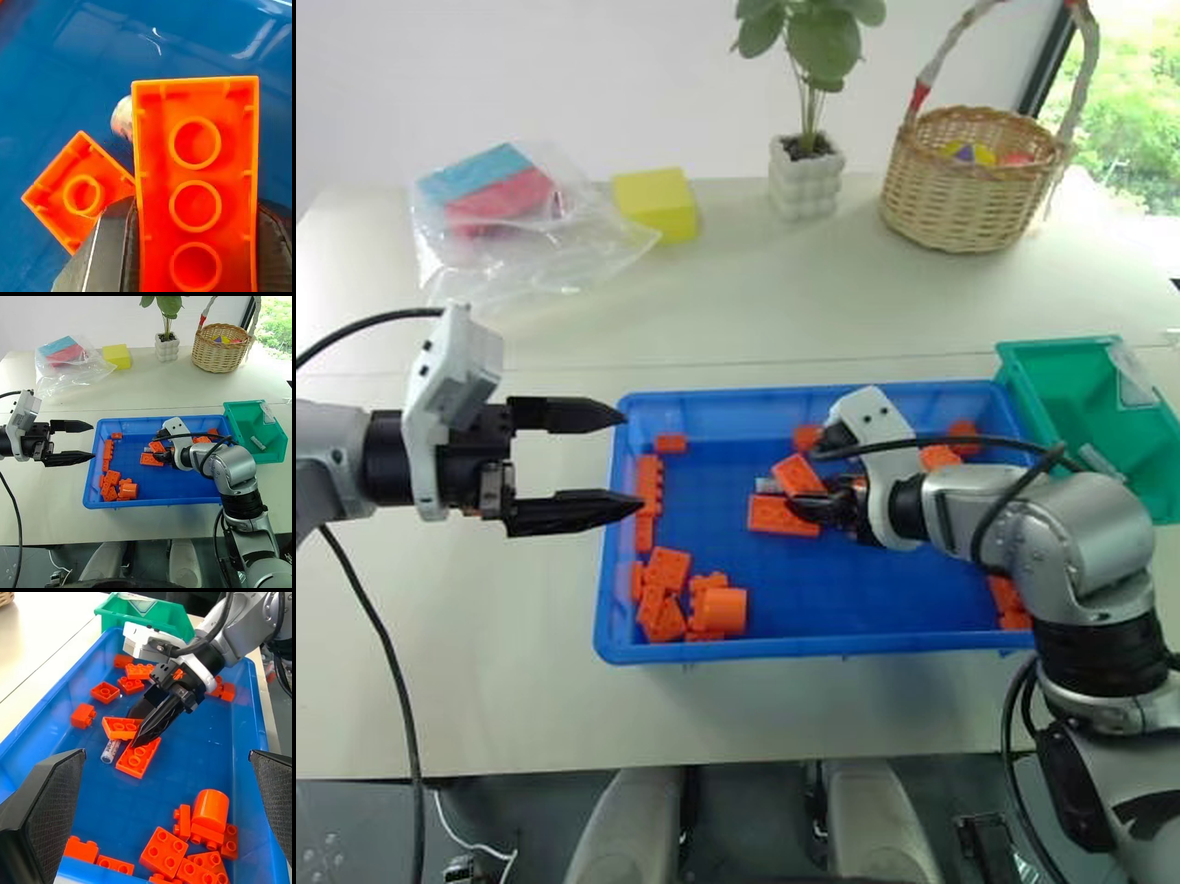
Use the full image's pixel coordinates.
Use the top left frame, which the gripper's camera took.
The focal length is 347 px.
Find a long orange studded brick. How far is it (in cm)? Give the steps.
Position in the image: (197, 203)
Edges: (138, 210), (256, 207)
Apparent size = sqrt((256 - 138)^2 + (210 - 207)^2) = 118 px
True size ≈ 3.0 cm
Depth = focal length * true size / apparent size = 347 * 3.0 / 118 = 8.8 cm
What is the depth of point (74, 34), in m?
0.142
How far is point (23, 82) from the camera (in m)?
0.143
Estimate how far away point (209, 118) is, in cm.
9.1
